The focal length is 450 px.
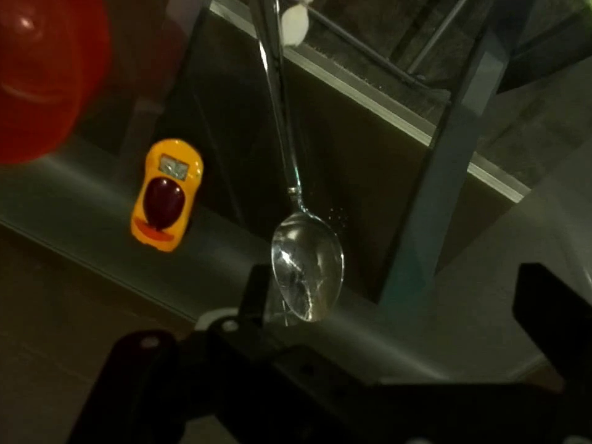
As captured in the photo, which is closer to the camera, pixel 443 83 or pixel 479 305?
pixel 443 83

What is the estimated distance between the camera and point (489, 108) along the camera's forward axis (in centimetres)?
20.8

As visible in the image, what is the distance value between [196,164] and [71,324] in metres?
0.158

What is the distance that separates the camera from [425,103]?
214 millimetres

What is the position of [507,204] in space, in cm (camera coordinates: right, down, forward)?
(11.1, -0.9, 23.3)

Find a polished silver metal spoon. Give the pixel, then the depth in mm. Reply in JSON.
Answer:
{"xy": [291, 169], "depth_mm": 250}

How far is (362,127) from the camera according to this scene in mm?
228

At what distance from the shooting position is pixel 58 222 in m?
0.319

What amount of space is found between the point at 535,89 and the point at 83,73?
0.631ft

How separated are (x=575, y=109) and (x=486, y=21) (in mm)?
58

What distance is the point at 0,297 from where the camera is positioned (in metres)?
0.304

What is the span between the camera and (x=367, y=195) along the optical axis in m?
0.250

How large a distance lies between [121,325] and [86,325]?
0.023 metres

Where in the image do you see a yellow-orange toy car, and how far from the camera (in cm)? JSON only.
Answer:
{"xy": [166, 193], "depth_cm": 25.1}

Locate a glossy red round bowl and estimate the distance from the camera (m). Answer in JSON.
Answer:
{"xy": [7, 79], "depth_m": 0.243}

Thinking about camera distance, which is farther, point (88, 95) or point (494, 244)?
point (494, 244)

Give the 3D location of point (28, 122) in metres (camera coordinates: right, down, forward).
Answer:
(-0.135, -0.050, 0.234)

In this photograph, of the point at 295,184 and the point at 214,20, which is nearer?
the point at 214,20

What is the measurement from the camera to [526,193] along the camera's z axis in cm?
22.7

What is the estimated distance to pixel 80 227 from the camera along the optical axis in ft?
1.040
